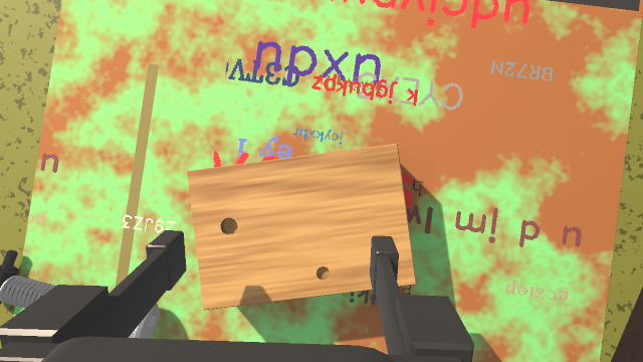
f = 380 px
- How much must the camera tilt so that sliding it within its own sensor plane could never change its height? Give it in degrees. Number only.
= 2
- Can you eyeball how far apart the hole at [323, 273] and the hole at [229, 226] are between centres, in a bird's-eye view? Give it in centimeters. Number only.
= 5
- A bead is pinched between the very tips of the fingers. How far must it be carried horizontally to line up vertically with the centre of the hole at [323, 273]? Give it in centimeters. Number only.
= 2
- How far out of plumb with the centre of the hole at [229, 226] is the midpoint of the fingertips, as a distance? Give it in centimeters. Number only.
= 3
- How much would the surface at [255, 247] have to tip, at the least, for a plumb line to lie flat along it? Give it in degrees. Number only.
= 90
